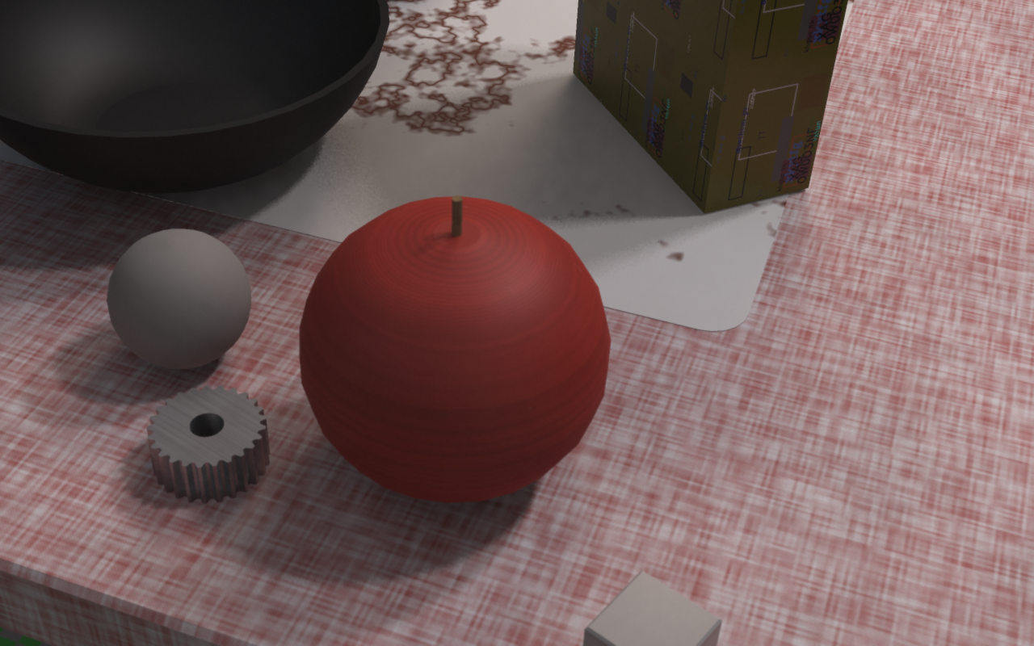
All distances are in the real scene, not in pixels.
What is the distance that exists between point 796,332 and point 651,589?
0.438 ft

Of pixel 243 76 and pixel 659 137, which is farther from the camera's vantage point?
pixel 243 76

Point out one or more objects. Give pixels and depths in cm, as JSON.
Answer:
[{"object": "gear", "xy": [208, 443], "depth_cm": 35.8}, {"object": "ball", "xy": [178, 299], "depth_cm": 37.3}]

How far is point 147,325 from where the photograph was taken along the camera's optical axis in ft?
1.229

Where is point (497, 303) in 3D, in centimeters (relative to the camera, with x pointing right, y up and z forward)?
(-0.5, 0.5, 32.0)

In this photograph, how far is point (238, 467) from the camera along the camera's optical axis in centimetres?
35.8

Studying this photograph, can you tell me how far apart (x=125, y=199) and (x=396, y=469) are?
18.3 centimetres

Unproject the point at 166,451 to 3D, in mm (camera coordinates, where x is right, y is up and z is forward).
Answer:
(-90, -33, 355)

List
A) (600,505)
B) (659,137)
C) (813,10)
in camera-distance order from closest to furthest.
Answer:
(600,505)
(813,10)
(659,137)

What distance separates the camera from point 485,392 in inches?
12.52

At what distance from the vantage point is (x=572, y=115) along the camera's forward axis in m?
0.514

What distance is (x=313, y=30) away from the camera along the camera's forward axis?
1.676 feet

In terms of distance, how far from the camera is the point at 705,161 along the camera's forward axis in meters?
0.458

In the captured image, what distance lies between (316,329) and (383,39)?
155mm

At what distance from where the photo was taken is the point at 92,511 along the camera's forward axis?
1.170 feet

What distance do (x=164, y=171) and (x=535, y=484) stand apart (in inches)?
6.02

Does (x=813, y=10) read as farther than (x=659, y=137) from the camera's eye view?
No

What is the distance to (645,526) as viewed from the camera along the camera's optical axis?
1.182 ft
